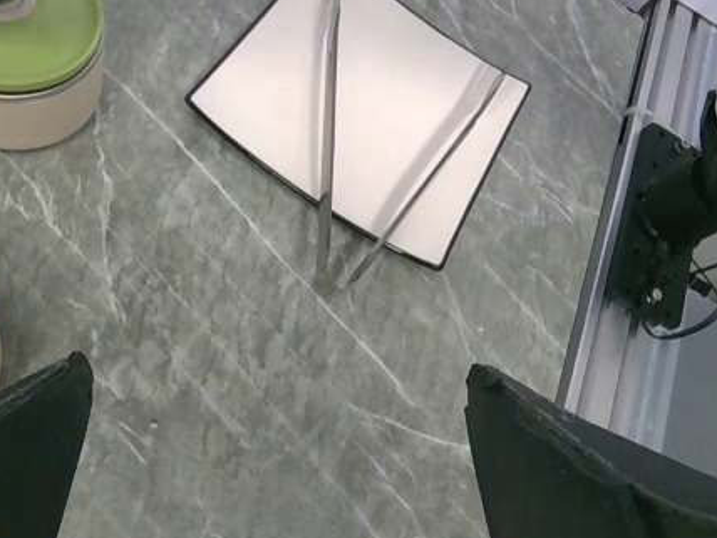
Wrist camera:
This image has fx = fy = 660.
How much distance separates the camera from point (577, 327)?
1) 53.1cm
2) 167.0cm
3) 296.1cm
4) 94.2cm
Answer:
1
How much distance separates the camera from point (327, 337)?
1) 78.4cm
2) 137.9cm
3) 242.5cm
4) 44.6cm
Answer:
4
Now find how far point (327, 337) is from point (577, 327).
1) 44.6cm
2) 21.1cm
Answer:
2
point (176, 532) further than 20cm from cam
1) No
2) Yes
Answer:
2
